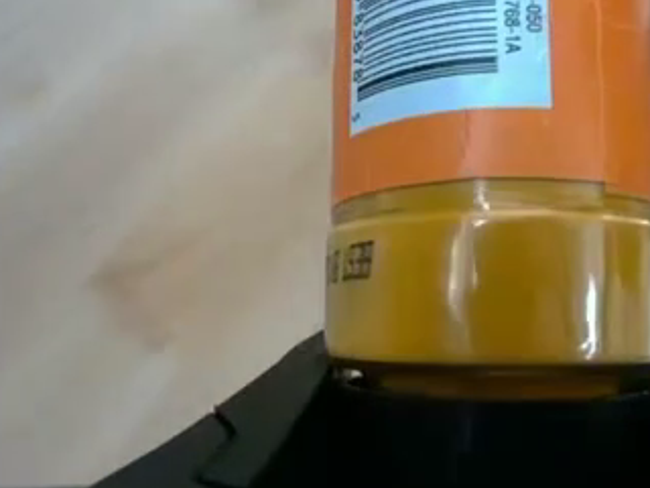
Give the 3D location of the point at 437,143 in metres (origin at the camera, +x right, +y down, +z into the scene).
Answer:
(0.012, -0.011, 0.071)

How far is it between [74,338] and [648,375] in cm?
19.1

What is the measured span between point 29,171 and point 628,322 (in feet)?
0.651

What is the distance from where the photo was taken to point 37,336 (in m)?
0.215

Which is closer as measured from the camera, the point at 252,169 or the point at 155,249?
the point at 155,249

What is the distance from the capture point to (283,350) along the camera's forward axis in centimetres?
26.4

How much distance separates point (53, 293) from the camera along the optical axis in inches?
8.63

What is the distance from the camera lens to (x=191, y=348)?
9.56 inches

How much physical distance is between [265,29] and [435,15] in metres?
0.216

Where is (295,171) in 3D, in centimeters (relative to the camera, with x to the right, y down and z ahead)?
(-1.1, -3.0, 27.8)

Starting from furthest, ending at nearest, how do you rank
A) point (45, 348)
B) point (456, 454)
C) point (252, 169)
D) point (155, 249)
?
point (252, 169), point (155, 249), point (45, 348), point (456, 454)

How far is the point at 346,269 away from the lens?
0.257 ft

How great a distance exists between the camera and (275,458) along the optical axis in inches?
2.68

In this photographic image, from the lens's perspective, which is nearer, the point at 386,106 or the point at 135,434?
the point at 386,106

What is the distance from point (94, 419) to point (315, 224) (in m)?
0.110

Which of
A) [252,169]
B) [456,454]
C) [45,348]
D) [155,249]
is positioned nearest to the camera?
[456,454]

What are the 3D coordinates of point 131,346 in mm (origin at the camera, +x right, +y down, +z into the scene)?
(-63, 34, 231)

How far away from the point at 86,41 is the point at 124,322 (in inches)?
3.73

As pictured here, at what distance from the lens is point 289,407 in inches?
3.05

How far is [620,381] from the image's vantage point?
6.7cm

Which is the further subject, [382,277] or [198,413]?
[198,413]

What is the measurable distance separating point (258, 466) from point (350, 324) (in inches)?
0.78

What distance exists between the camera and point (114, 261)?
23.1 cm
